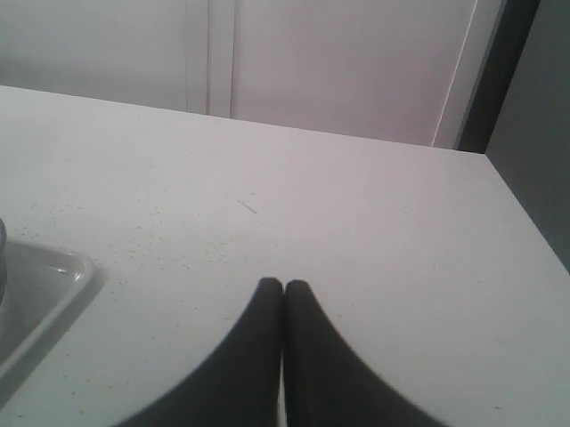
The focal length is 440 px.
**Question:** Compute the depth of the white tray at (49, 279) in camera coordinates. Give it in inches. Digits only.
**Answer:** 14.7

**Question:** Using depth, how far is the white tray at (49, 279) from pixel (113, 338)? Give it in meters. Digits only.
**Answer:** 0.092

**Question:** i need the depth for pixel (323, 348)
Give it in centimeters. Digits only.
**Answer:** 8.2

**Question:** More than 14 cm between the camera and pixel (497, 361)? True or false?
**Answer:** true

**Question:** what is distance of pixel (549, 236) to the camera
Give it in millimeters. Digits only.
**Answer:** 502

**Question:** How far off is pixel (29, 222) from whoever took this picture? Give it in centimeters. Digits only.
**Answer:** 43.9

